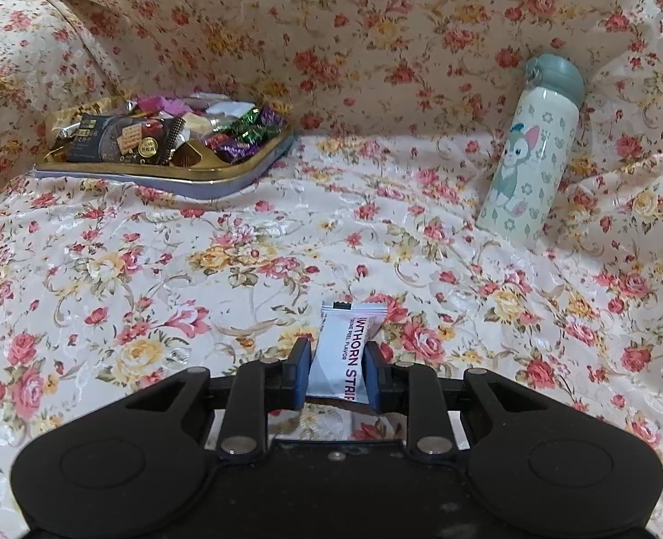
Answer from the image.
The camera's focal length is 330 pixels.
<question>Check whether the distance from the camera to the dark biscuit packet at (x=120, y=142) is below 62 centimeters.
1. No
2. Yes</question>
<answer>2</answer>
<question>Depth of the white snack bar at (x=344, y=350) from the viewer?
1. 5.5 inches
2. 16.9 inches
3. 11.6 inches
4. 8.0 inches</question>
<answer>1</answer>
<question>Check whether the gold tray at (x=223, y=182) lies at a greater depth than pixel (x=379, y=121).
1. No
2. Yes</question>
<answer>1</answer>
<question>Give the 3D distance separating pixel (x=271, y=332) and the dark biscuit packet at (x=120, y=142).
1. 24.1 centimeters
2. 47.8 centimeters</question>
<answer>1</answer>
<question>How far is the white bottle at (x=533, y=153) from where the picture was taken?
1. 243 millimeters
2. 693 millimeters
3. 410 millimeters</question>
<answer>1</answer>
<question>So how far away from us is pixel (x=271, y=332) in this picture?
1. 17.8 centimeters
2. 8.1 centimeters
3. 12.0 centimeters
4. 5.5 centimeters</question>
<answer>1</answer>
